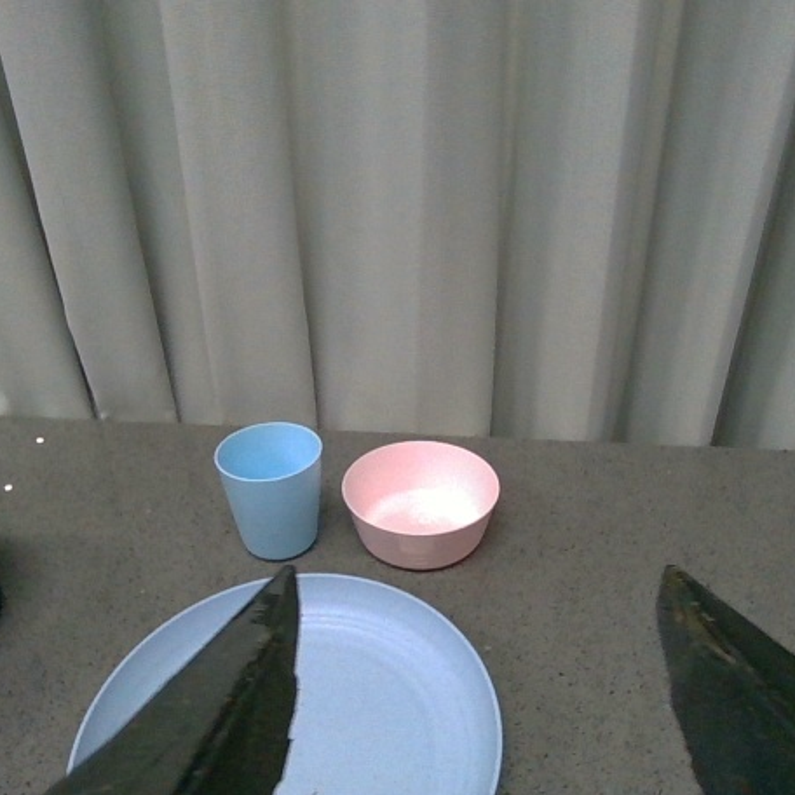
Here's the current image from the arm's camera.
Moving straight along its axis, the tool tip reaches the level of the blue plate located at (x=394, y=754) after 16 centimeters.
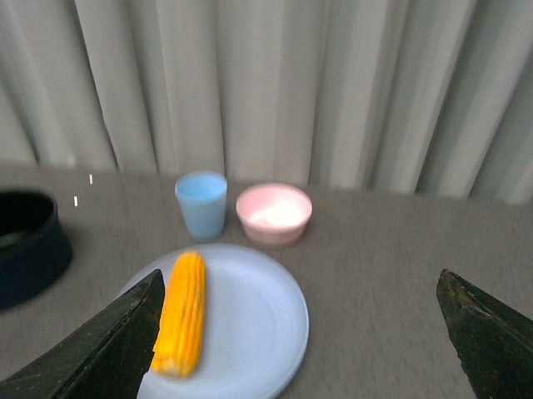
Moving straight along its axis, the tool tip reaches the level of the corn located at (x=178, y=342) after 13 centimeters.
